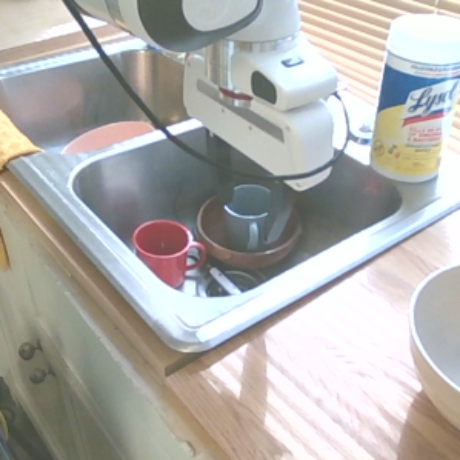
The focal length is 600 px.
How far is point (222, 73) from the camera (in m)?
0.534
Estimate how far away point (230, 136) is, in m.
0.609
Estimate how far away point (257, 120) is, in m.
0.563
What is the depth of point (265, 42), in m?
0.507
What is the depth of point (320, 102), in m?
0.522
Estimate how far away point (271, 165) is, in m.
0.567
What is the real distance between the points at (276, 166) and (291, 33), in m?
0.119
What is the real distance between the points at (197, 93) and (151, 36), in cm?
19.6
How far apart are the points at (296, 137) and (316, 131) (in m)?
0.020
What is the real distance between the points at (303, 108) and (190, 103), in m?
0.179
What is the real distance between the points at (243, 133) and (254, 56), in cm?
9.3
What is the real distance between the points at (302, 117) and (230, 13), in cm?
11.0
